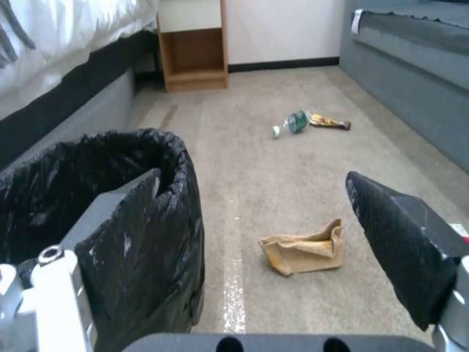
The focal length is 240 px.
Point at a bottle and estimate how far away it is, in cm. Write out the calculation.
Pixel: (295, 122)
Edges: (274, 137), (308, 114)
Size in pixels = sqrt((308 - 274)**2 + (137 - 114)**2) = 41 px
Physical size ~ 16.2 cm
Depth = focal length * physical size / size in pixels = 240 * 16.2 / 41 = 94.8 cm
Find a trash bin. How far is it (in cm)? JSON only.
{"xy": [154, 290], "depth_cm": 25.7}
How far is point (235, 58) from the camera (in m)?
1.739
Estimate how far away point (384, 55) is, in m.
1.087
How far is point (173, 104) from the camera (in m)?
1.358
